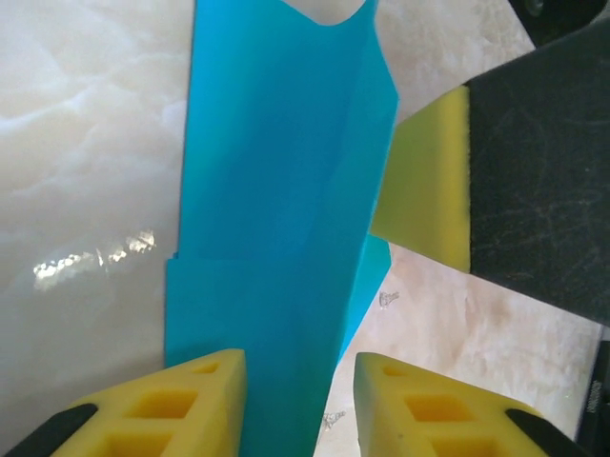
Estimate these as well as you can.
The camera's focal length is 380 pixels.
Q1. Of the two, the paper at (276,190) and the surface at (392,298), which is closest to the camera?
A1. the paper at (276,190)

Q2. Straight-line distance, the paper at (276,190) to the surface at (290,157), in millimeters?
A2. 13 millimeters

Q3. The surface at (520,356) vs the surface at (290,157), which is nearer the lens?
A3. the surface at (290,157)

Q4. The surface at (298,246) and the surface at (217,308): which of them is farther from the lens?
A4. the surface at (298,246)

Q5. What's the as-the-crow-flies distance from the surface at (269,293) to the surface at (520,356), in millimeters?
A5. 218 millimeters

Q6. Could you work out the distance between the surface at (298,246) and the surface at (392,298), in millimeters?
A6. 59 millimeters

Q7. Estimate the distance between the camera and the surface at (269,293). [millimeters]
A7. 111 millimeters

